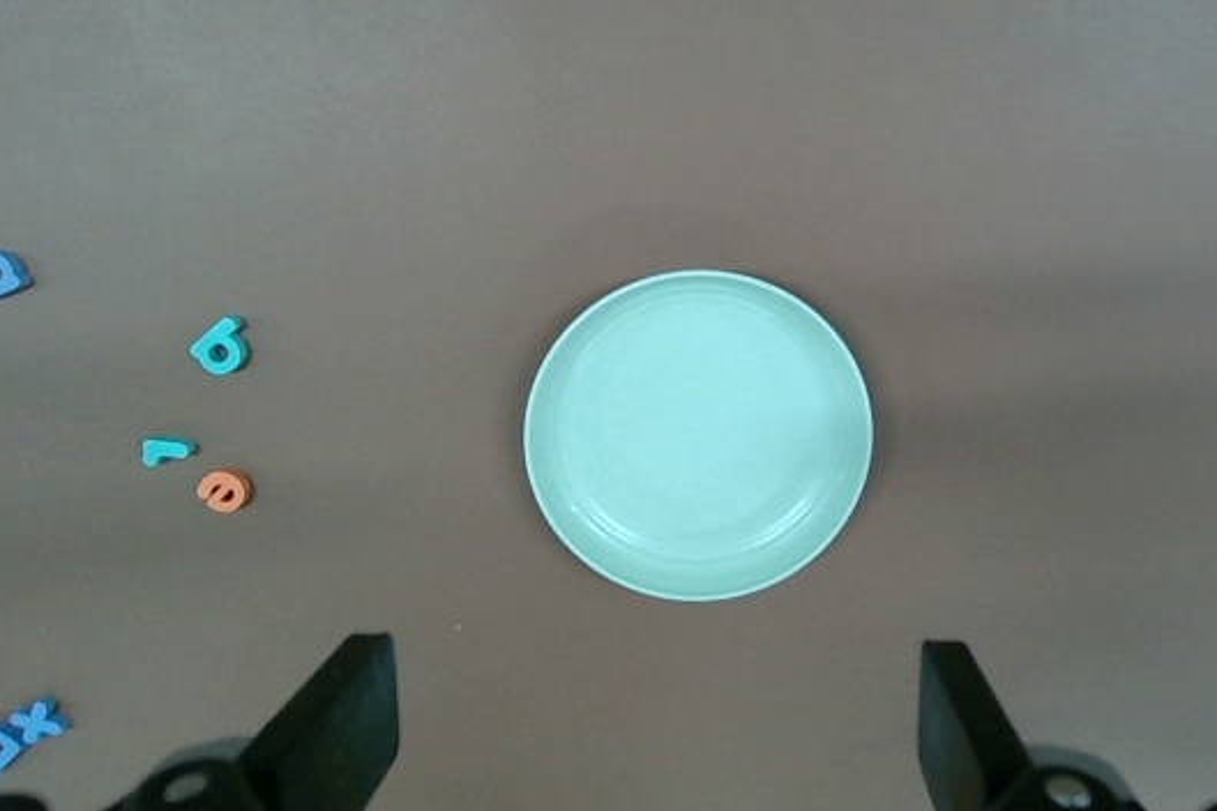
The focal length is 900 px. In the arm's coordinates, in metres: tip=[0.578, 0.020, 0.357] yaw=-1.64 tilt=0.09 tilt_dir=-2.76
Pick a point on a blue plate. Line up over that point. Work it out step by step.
Blue plate: pixel (697, 418)
Spot straight below the gripper: (675, 321)
Gap right in the image ~ 0.011 m
Gap up in the image ~ -0.058 m
Image right, in the arm's axes = (cos(yaw), sin(yaw)) = (cos(-1.64), sin(-1.64)) = (-0.069, -0.998)
Image up, in the arm's axes = (-sin(yaw), cos(yaw)) = (0.998, -0.069)
Move = gap right * image right + gap up * image up = 0.011 * (-0.069, -0.998) + (-0.058) * (0.998, -0.069) = (-0.059, -0.007) m
New position = tip + move = (0.578, 0.020) + (-0.059, -0.007) = (0.519, 0.013) m
Distance to move = sqrt((-0.059)**2 + (-0.007)**2) = 0.059 m
Lined up before the move (within 0.02 m)? 0.059 >= 0.02, so no
